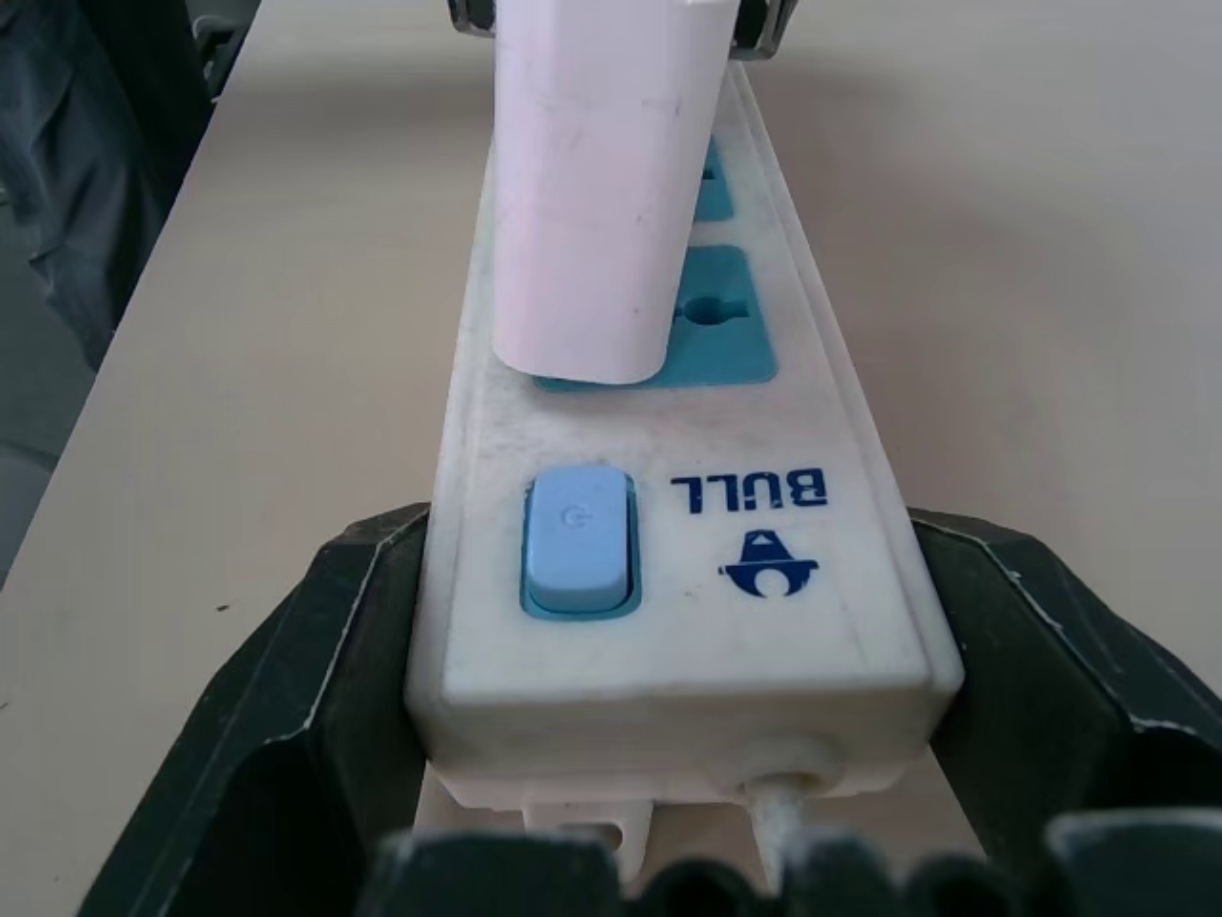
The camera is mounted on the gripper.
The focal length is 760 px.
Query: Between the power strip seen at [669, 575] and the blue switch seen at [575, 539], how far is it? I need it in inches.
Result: 0.4 inches
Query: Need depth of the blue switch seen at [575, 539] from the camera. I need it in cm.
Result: 7.9 centimetres
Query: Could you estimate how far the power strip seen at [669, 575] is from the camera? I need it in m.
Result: 0.079 metres
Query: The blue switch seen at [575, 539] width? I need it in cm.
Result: 1.2 centimetres
